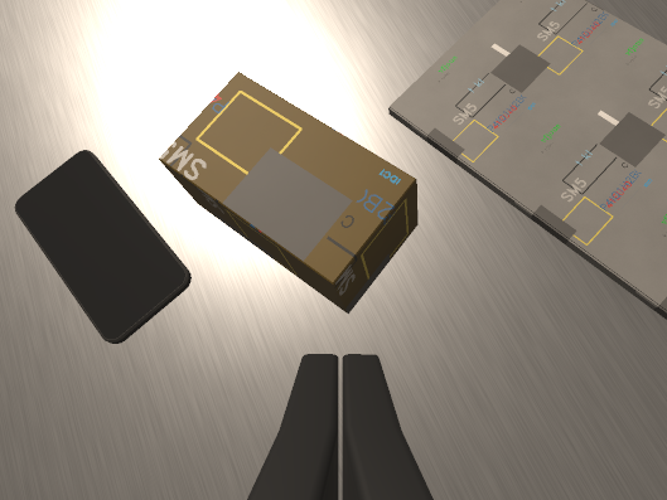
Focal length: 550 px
(1) How much is the distance from the book located at x=594, y=139 to the box located at x=295, y=189, in inches? Return JSON.
Solution: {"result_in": 8.5}
(2) Estimate the distance that separates the phone located at x=102, y=247 and the spot at pixel x=387, y=309. [inches] Return JSON.
Solution: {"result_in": 8.7}
(3) Which one is less deep in the scene, the spot at pixel x=167, y=495 or the phone located at x=102, y=247? Return JSON.
Solution: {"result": "spot at pixel x=167, y=495"}
(4) need distance the spot at pixel x=175, y=414 to the spot at pixel x=228, y=379
[inches] Return JSON.
Solution: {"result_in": 1.7}
(5) Looking at this photo, what's the depth of the spot at pixel x=204, y=457, in inches? Return JSON.
Solution: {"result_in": 14.2}
